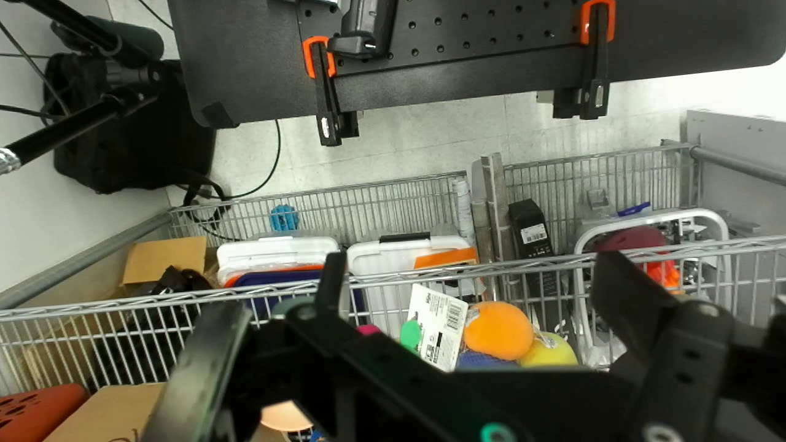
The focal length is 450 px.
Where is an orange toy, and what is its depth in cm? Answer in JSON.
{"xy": [498, 330], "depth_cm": 52.9}
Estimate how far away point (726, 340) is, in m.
0.10
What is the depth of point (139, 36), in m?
1.17
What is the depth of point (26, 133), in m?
0.90
